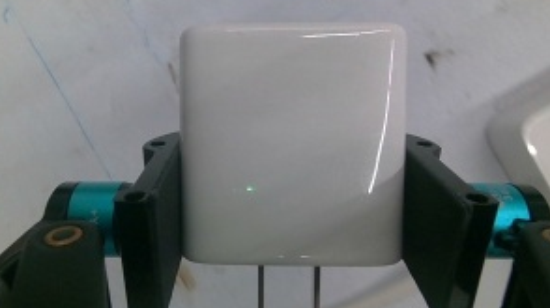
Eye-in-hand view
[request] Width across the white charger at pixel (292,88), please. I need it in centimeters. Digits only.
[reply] 5.0
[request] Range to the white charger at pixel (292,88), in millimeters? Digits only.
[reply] 91
